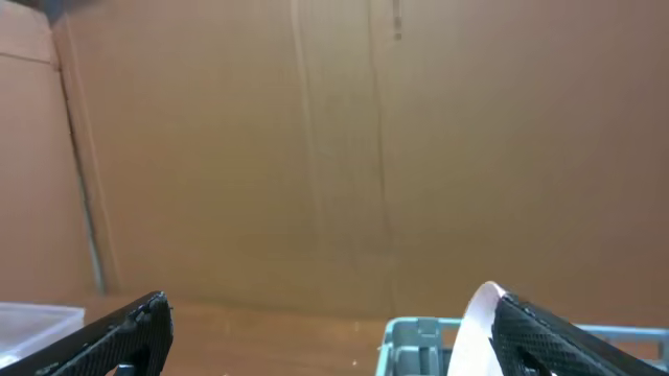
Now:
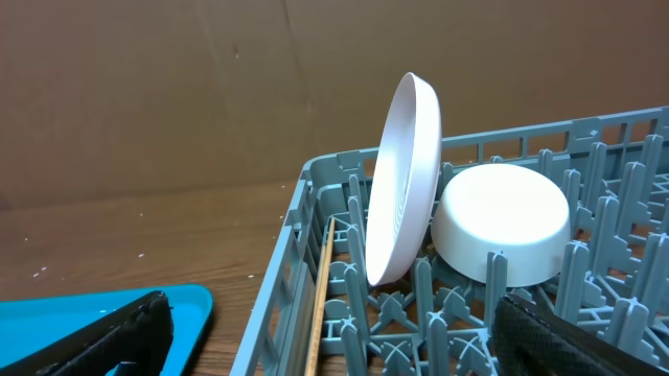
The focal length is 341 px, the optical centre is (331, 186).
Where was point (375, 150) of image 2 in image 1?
[456, 323]
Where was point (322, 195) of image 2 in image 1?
[400, 357]
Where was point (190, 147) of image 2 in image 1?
[280, 273]
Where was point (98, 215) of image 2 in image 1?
[190, 321]
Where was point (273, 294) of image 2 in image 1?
out of view
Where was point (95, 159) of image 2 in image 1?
[199, 268]
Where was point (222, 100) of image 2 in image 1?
[315, 239]
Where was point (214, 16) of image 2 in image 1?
[323, 174]
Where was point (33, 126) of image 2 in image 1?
[161, 234]
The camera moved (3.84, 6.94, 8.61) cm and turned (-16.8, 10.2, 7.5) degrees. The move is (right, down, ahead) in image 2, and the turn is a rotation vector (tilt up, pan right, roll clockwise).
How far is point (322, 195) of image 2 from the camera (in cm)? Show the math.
Match in image 1: (400, 357)
Lens distortion: small
Corrected for the turn = (400, 357) rotated by (16.8, -10.2, -7.5) degrees = (348, 238)
Disparity in y = 238 - 195 = 43 px
Pixels from centre = 238 - 186 = 52 px
Depth = (focal length · move down - pixels from centre · move ahead) / disparity = (341 · 6.94 - 52 · 8.61) / 43 = (2366.54 - 447.72) / 43 = 1918.82 / 43 = 44.6 cm
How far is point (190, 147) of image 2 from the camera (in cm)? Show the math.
Match in image 1: (280, 273)
Lens distortion: small
Corrected for the turn = (280, 273) rotated by (16.8, -10.2, -7.5) degrees = (224, 183)
Disparity in y = 183 - 147 = 36 px
Pixels from centre = 183 - 186 = -3 px
Depth = (focal length · move down - pixels from centre · move ahead) / disparity = (341 · 6.94 - (-3) · 8.61) / 36 = (2366.54 - (-25.83)) / 36 = 2392.37 / 36 = 66.5 cm
